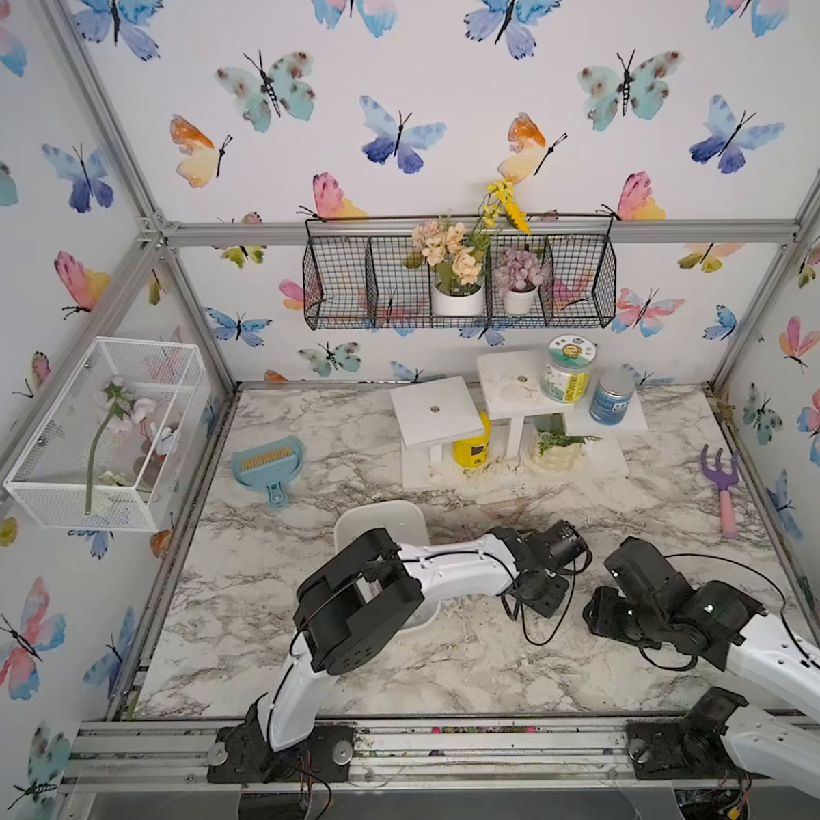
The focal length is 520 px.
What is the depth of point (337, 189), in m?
0.920
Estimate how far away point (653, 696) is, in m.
0.807
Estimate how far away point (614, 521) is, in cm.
100.6
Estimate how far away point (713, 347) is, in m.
1.178
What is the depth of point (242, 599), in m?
0.907
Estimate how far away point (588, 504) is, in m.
1.033
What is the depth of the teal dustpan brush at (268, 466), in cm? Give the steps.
Opposite edges: (233, 475), (302, 456)
Actual size: about 14.3 cm
Size in the image = sqrt((302 - 233)^2 + (475 - 456)^2) = 72 px
Distance from the camera = focal length * actual size / size in the image = 520 * 14.3 / 72 = 103.3 cm
